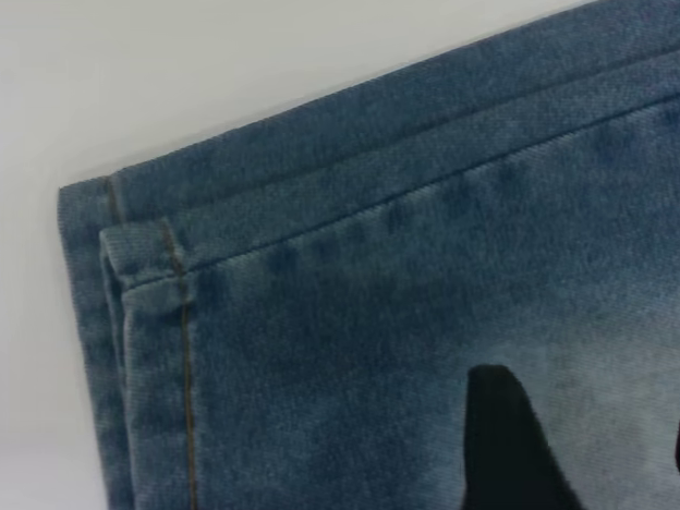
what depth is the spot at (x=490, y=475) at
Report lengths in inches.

3.5 inches

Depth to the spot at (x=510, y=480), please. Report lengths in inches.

3.4 inches

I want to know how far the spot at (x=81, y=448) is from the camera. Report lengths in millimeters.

163 millimeters

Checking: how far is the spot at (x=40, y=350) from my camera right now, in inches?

6.6 inches

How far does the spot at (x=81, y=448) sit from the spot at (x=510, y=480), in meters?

0.115 meters

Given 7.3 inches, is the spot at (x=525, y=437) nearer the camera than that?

yes

